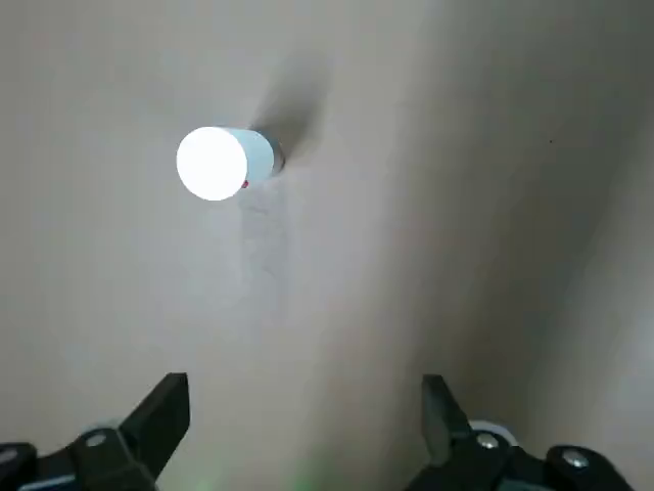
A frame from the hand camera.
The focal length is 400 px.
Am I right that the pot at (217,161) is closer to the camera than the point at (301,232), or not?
yes
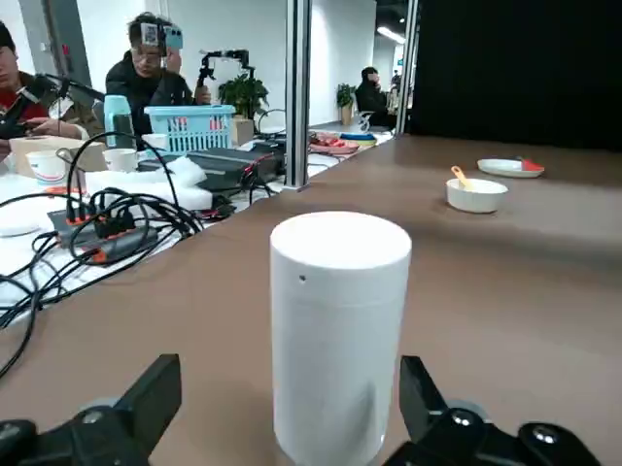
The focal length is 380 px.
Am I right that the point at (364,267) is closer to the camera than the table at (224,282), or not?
yes
